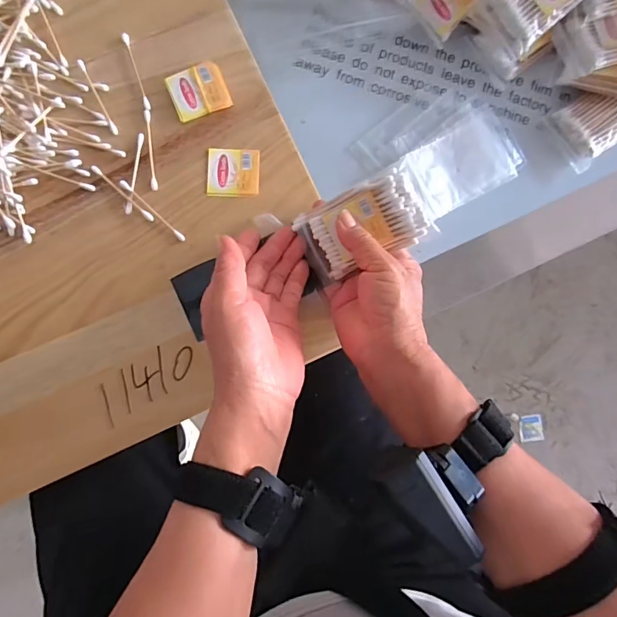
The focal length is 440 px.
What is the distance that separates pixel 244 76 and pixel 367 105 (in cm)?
13.0

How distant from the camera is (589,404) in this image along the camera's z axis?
884 millimetres

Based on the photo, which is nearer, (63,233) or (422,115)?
(63,233)

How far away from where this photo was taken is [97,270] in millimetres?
373

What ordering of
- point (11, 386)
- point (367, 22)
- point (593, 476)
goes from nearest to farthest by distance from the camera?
point (11, 386) → point (367, 22) → point (593, 476)

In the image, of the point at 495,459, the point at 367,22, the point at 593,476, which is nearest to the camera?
the point at 495,459

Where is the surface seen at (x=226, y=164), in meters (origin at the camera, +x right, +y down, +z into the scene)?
(-0.071, -0.126, 0.379)

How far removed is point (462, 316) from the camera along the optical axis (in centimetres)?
88.1

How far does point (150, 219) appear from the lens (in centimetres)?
37.2

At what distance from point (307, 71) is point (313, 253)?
0.215 m

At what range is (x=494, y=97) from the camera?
0.441m

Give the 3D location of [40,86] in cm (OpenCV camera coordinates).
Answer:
(-23.0, -19.1, 37.2)

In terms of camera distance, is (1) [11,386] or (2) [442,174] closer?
(1) [11,386]

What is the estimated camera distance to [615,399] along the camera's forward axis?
2.960 ft

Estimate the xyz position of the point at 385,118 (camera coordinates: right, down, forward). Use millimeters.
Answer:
(77, -192, 439)

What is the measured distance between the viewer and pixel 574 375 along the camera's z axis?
0.876 meters

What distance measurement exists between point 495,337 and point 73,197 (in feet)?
2.578

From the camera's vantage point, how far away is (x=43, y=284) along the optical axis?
0.373 meters

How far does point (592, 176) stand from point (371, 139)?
0.220 metres

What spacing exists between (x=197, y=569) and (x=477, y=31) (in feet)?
1.658

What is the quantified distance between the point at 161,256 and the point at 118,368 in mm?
99

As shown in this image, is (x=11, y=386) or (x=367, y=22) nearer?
(x=11, y=386)

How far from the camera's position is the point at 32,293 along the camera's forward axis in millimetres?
372
